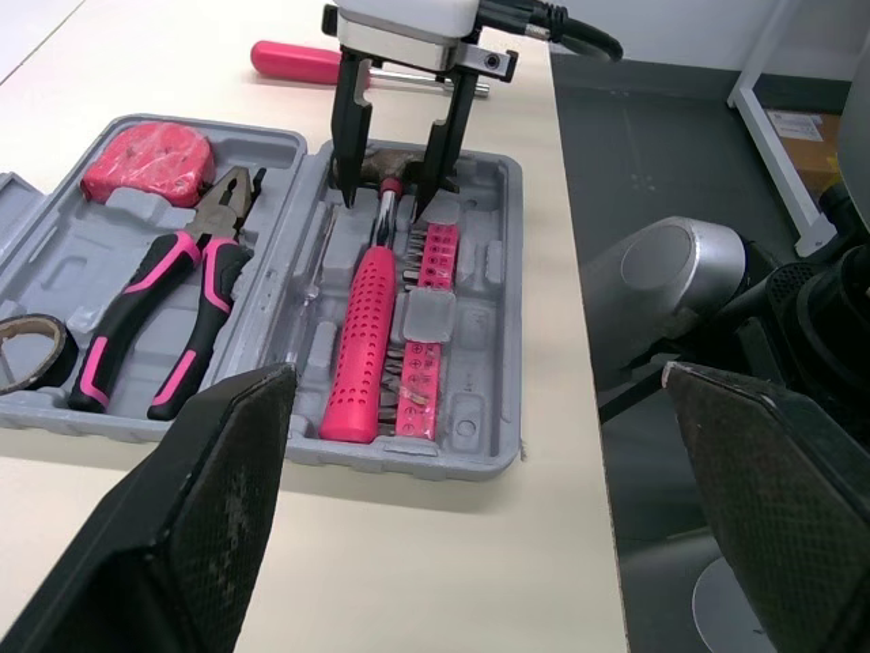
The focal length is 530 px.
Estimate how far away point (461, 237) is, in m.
0.282
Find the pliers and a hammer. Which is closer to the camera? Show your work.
Pliers: at (219, 238), depth ~ 26.3 cm
Hammer: at (363, 328), depth ~ 23.7 cm
Comparison: 23.7 < 26.3
Closer to the camera: hammer
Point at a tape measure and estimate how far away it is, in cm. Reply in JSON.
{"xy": [135, 157], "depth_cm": 29.0}
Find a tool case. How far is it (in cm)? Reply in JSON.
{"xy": [477, 395], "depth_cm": 23.8}
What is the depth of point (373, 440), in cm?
21.0
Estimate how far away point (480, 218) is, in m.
0.298
